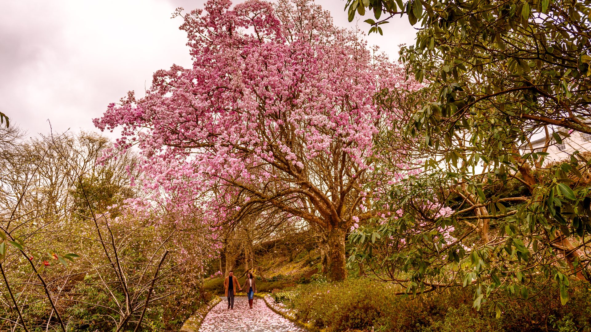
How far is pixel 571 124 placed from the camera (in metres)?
2.89

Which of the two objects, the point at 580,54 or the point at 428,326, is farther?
the point at 428,326

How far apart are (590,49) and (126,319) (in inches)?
164

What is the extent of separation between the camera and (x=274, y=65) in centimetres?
915

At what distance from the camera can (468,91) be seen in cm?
321

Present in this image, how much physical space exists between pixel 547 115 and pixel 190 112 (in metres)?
8.23

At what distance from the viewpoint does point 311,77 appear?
9.48m

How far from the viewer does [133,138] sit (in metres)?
9.28

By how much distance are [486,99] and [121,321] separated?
13.4 ft

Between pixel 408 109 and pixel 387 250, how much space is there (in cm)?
236

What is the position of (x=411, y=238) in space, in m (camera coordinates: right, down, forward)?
(1.11, 0.69, 2.97)

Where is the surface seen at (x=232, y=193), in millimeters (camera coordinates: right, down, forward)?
(-2279, 1002, 11266)

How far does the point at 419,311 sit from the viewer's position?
501cm

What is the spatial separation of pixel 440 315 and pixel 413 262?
2708 millimetres

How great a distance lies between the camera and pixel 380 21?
238cm

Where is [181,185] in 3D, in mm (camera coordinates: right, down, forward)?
(-3366, 569, 9164)

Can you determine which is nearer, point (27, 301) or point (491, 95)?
point (491, 95)

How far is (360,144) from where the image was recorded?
8.86 m

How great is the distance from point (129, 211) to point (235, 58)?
621 cm

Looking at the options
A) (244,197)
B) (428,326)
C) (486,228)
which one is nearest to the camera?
(428,326)

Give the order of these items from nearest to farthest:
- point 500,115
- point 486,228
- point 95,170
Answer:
point 500,115 < point 486,228 < point 95,170

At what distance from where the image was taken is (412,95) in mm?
4574

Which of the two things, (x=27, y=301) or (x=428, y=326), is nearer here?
(x=428, y=326)
